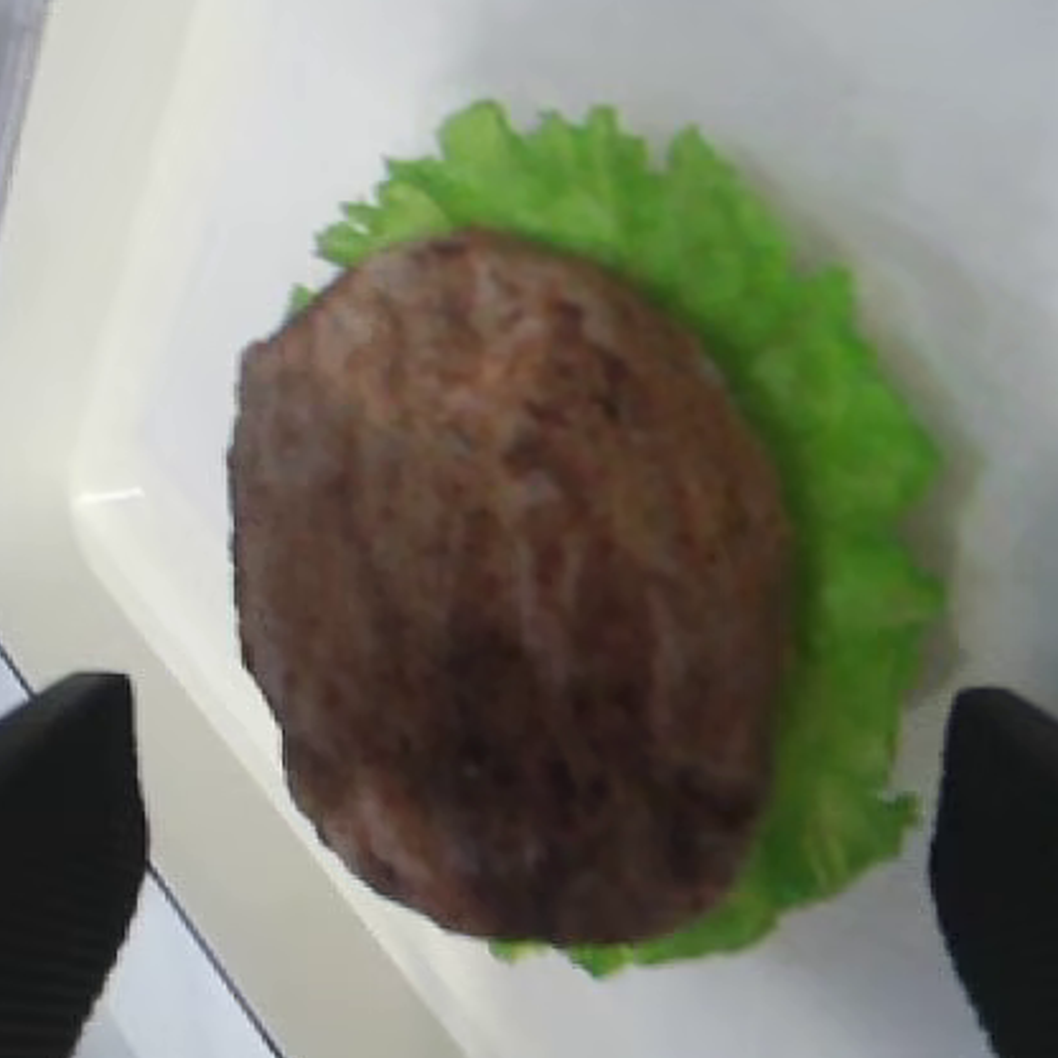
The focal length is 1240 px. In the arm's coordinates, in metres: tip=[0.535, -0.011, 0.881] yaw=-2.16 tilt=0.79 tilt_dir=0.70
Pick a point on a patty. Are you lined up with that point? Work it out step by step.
Patty: at (502, 591)
Where the gripper would land if it went straight down: (663, 700)
Offset right in the image ≈ -0.018 m
Offset up in the image ≈ 0.011 m
Image right, in the arm's axes = (cos(yaw), sin(yaw)) = (cos(-2.16), sin(-2.16)) = (-0.556, -0.831)
Image up, in the arm's axes = (-sin(yaw), cos(yaw)) = (0.831, -0.556)
Move = offset right × image right + offset up × image up = -0.018 × (-0.556, -0.831) + 0.011 × (0.831, -0.556) = (0.019, 0.009) m
Target = tip + move = (0.535, -0.011) + (0.019, 0.009) = (0.554, -0.002) m
Distance to move = √(0.019² + 0.009²) = 0.021 m
Lined up (within 0.02 m)? 0.021 ≥ 0.02, so no
